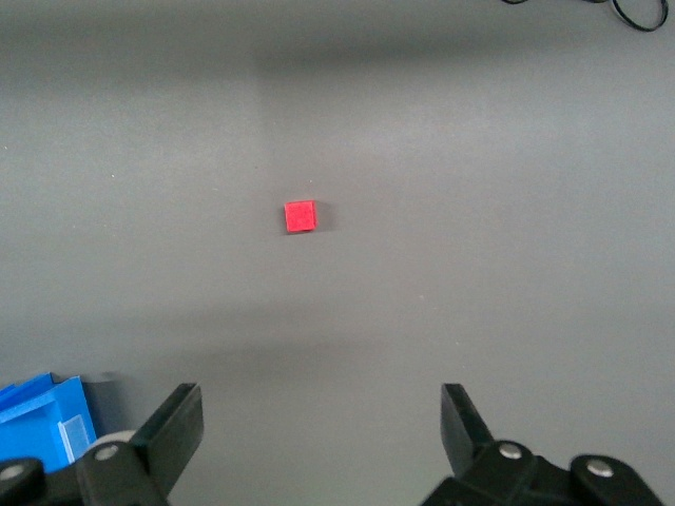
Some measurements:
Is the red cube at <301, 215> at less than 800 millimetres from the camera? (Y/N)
Y
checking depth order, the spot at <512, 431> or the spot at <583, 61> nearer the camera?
The spot at <583, 61>
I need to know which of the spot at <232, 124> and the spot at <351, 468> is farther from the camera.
The spot at <351, 468>
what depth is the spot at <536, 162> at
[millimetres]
Roughly 541 millimetres
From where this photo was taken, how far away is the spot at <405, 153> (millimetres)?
Roughly 542 millimetres
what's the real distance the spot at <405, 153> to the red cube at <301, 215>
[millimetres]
Roughly 161 millimetres
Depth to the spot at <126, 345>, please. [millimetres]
Roughly 595 millimetres
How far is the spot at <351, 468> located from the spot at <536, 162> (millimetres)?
Roughly 519 millimetres
